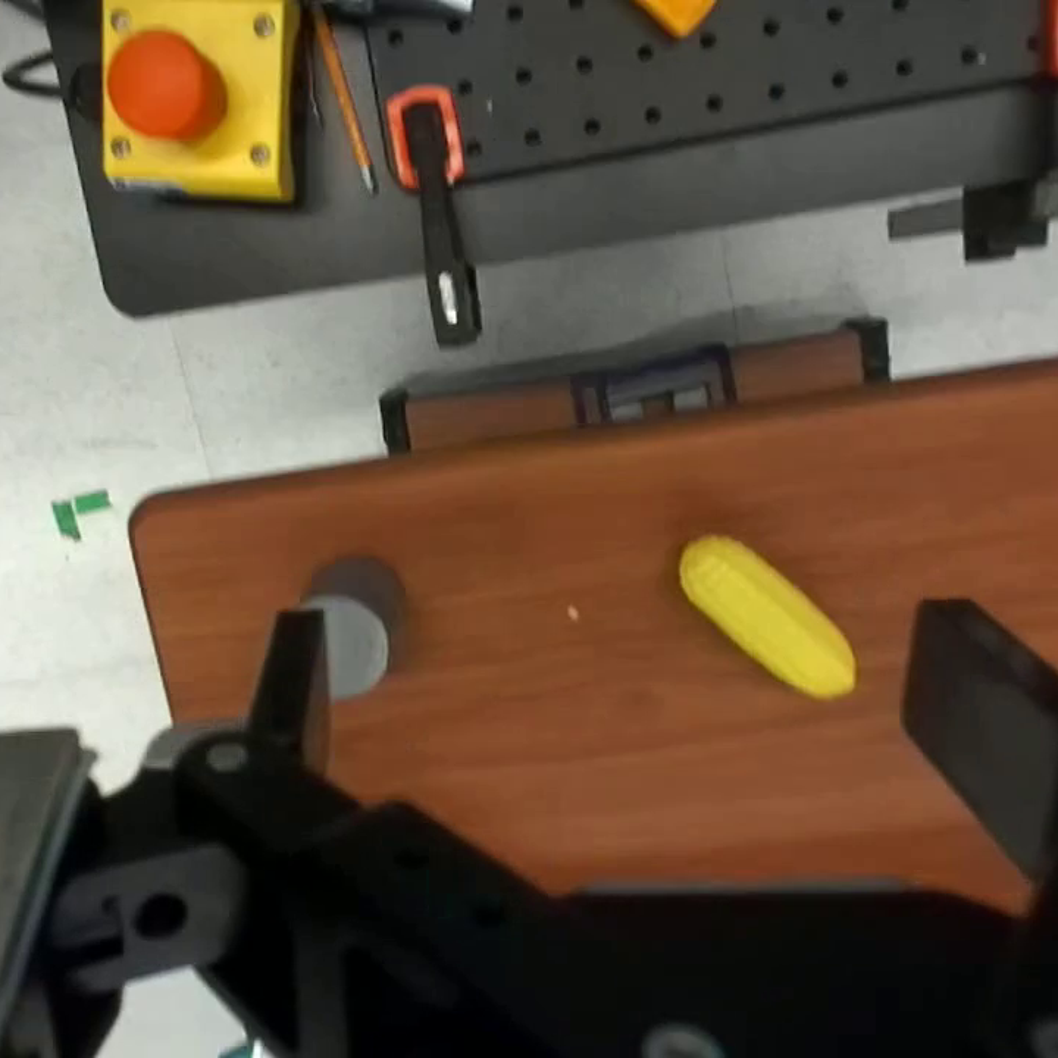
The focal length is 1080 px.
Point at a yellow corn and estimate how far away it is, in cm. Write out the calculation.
Location: (766, 614)
Opposite edges: (685, 547), (853, 690)
Apparent span = sqrt((853 - 685)**2 + (690 - 547)**2) = 221 px
True span ~ 8.9 cm
Distance = focal length * true span / apparent span = 1080 * 8.9 / 221 = 43.5 cm
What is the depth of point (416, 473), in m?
0.457
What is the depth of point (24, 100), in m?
1.174
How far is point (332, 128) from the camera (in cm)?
48.2
